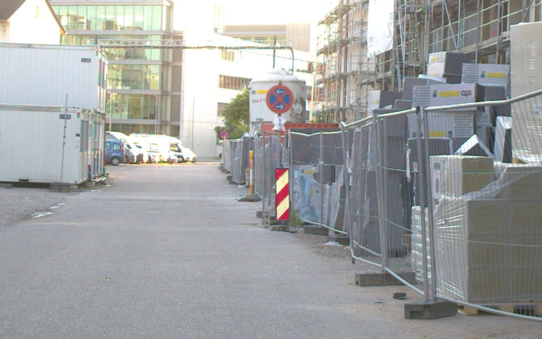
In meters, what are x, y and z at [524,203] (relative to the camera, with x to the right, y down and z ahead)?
(2.44, 0.33, 14.91)

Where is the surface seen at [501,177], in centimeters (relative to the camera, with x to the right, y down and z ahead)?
(225, 8, 1509)

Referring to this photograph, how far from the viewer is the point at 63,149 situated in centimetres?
5633

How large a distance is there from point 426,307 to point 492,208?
118cm

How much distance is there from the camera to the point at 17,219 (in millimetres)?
31567

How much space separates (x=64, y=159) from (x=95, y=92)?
1019 centimetres

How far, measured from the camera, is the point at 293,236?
27512 mm

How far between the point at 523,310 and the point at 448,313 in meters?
0.87

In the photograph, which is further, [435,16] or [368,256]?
[435,16]

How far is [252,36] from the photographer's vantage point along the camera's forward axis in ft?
245

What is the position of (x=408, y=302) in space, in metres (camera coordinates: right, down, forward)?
(1.43, 1.37, 16.12)

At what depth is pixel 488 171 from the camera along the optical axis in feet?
49.4

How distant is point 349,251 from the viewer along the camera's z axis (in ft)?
78.3

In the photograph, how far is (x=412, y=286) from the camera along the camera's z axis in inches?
695

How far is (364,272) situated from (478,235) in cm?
511

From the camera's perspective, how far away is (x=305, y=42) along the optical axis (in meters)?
74.6

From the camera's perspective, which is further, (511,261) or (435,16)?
(435,16)

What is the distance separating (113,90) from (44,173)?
416 inches

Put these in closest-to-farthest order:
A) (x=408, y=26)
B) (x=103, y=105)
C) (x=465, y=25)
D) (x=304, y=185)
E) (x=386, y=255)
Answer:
(x=386, y=255) → (x=304, y=185) → (x=465, y=25) → (x=103, y=105) → (x=408, y=26)

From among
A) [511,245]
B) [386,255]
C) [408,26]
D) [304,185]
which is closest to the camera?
[511,245]

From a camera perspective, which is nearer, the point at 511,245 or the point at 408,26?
the point at 511,245

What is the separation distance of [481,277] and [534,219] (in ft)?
2.50

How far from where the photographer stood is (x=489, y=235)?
14.9 meters
